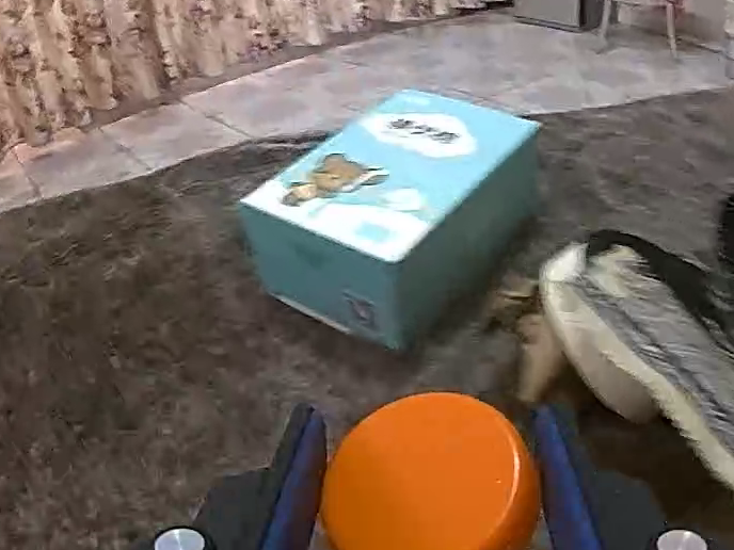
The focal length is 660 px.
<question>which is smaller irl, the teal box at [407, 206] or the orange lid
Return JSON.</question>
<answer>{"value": "orange lid"}</answer>
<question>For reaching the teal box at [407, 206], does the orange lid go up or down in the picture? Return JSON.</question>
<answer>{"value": "up"}</answer>
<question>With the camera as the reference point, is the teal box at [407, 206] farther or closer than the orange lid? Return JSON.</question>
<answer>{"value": "farther"}</answer>
